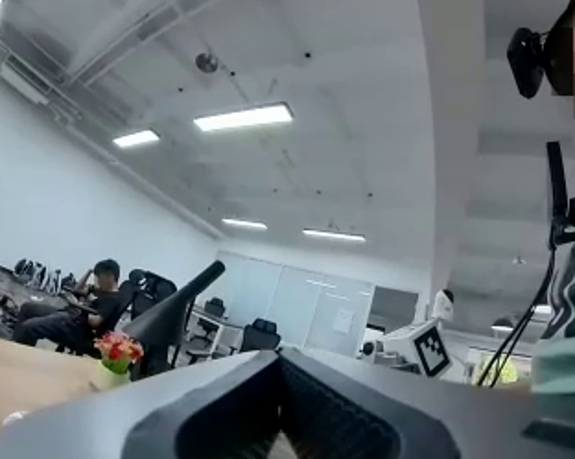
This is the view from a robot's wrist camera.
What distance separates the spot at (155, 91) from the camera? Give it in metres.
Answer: 3.8 meters
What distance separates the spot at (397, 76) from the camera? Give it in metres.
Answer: 2.6 meters
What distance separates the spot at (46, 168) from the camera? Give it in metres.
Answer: 3.9 meters
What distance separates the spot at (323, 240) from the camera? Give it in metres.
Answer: 6.4 meters
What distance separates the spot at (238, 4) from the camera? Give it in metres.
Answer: 2.2 meters
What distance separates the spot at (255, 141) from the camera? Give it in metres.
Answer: 4.5 meters
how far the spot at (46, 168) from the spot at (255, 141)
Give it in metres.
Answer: 3.8 meters
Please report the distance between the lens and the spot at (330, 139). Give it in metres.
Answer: 3.9 meters
